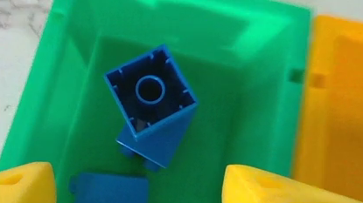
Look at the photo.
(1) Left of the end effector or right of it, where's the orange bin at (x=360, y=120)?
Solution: From what I can see, right.
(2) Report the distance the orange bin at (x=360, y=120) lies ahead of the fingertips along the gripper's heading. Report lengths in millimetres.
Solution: 114 mm from the fingertips.
